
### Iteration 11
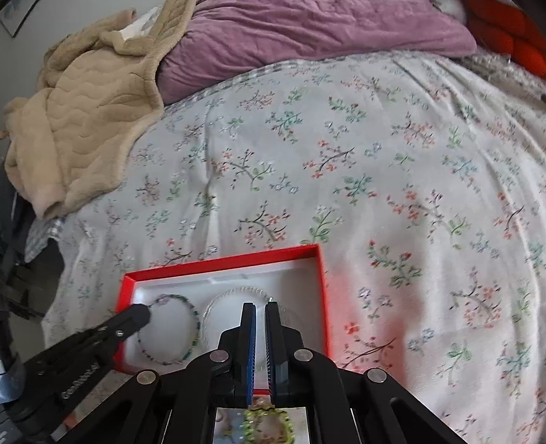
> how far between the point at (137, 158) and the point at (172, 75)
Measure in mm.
241 millimeters
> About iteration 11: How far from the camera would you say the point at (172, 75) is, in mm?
443 millimeters
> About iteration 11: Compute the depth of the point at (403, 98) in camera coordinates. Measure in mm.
249 millimeters

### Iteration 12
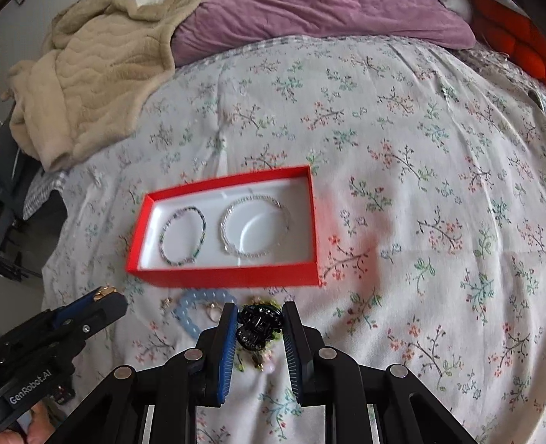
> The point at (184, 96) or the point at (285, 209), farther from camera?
The point at (184, 96)

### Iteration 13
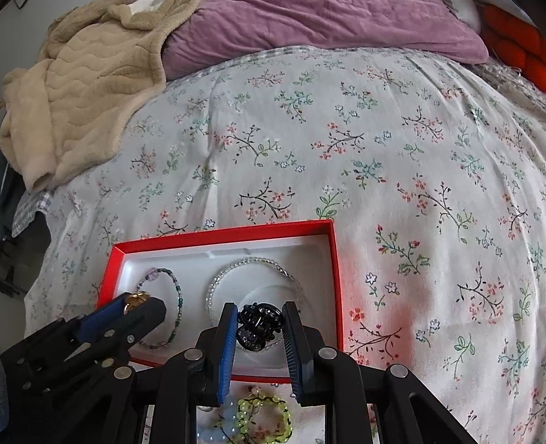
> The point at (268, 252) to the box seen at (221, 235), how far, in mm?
34 millimeters
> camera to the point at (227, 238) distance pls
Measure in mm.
158 millimeters
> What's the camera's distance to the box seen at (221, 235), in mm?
157 millimeters
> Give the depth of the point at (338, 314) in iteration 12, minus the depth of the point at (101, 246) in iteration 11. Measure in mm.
-161 millimeters
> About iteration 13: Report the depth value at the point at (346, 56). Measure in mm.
302 millimeters

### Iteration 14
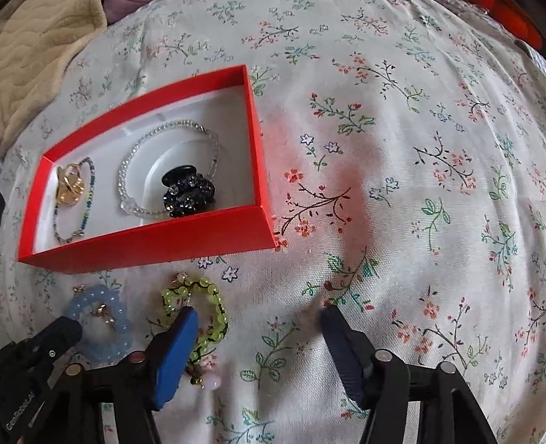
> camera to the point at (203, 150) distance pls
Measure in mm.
120 millimeters
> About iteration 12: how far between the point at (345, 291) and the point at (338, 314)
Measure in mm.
21 millimeters
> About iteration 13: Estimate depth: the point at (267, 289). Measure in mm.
147 millimeters

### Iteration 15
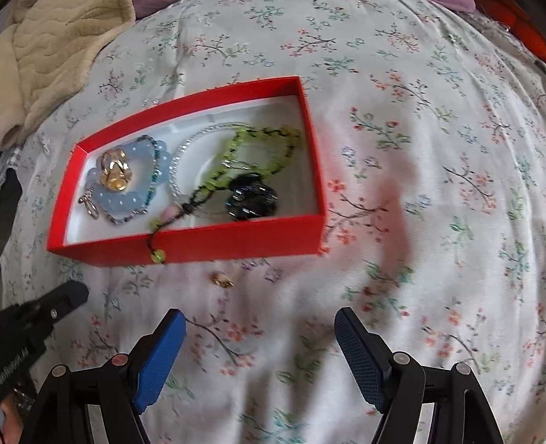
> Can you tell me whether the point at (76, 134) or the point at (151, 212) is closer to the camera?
The point at (151, 212)
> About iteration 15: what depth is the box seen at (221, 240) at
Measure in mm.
106 millimeters
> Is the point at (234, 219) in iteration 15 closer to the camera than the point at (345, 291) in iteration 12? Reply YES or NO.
YES
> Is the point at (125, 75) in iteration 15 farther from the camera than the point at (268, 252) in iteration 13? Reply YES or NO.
YES
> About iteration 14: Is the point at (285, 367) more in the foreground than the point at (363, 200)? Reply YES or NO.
YES
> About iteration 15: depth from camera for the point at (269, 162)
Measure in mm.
122 millimeters
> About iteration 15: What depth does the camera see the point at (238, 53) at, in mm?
209 millimeters
